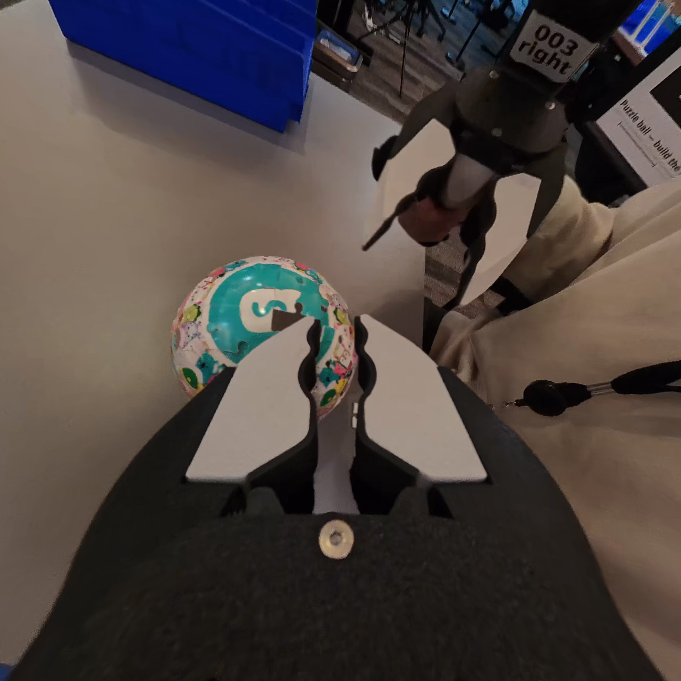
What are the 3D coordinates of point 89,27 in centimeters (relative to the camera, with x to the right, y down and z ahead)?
(-28.6, -35.5, 32.5)

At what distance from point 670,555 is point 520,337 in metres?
0.178

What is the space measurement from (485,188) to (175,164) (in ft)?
1.105

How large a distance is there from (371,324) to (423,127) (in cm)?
14.3

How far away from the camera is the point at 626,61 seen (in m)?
1.678

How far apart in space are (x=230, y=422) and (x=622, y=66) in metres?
2.892

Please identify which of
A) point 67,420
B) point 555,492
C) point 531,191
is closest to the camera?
point 555,492

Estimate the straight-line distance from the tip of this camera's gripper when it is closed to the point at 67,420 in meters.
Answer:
0.216

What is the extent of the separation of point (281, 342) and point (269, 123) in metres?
0.444

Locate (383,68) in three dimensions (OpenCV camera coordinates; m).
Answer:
(0.342, -2.140, 2.252)

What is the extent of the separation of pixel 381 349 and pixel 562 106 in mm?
213

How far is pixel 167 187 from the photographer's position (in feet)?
1.031

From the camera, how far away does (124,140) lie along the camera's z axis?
317 mm

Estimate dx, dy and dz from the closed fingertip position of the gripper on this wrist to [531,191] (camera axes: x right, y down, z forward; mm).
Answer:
(118, -81, 31)

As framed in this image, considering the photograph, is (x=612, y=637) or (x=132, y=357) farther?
(x=132, y=357)

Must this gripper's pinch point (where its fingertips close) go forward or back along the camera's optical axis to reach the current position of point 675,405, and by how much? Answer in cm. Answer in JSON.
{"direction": "forward", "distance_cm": 4.4}

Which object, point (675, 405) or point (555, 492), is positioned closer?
point (555, 492)

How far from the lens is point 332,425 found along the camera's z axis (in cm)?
28.0

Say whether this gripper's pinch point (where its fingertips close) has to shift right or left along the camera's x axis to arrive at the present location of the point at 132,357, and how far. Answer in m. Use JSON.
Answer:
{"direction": "left", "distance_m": 0.172}

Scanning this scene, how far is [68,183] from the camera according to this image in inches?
10.80

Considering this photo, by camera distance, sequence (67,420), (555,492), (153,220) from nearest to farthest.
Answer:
1. (555,492)
2. (67,420)
3. (153,220)

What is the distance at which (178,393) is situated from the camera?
0.240m

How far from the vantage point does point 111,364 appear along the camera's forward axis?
0.230 meters

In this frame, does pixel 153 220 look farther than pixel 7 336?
Yes

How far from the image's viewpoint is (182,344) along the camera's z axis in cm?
16.1

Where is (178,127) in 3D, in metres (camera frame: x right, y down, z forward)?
(-0.201, -0.264, 0.354)

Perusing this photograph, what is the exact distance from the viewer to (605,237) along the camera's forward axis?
0.287 metres
